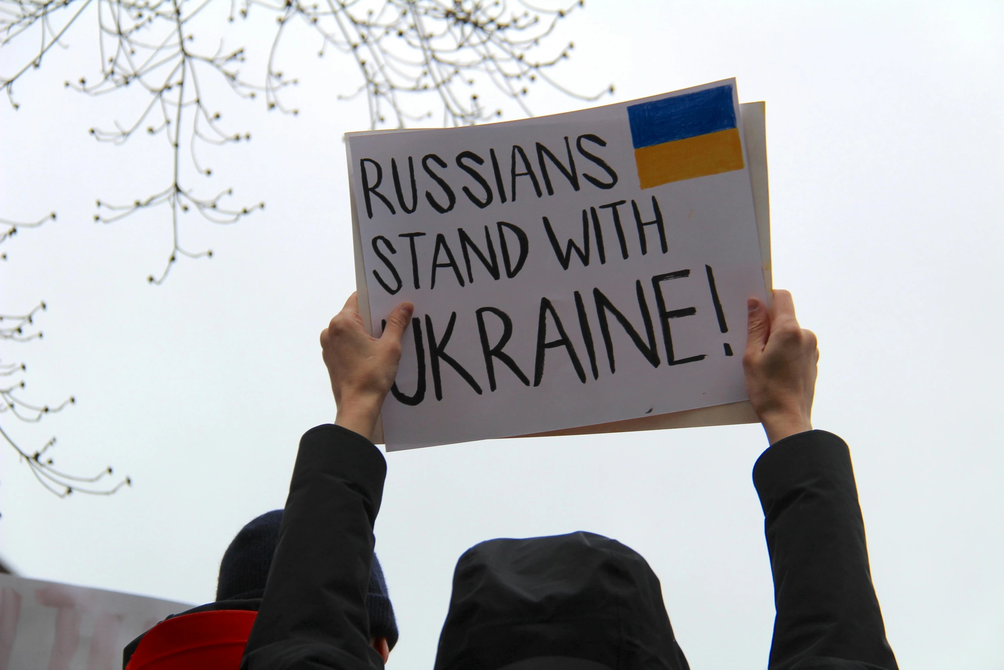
- measured depth of pixel <563, 372>: 898 millimetres
- the knit beanie hat camera range: 1007 millimetres
- distance from camera to the protest sign seen at <566, 267>: 914 millimetres
- pixel <708, 196> camera distance: 898 millimetres
- direct distance the protest sign seen at <566, 267>–the knit beanie hat seen at <258, 564>: 494 millimetres
- pixel <384, 206> distance from viewpoint: 927 millimetres
